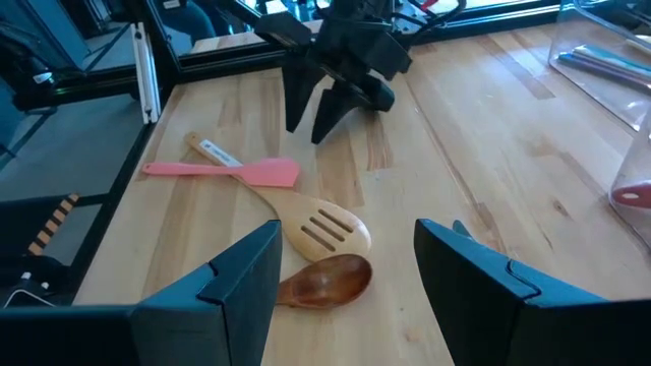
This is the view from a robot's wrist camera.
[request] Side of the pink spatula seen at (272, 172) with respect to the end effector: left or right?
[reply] left
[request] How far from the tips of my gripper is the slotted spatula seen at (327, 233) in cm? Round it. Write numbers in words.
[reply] nineteen centimetres
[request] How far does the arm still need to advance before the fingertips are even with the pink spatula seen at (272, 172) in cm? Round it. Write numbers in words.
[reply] twenty-four centimetres
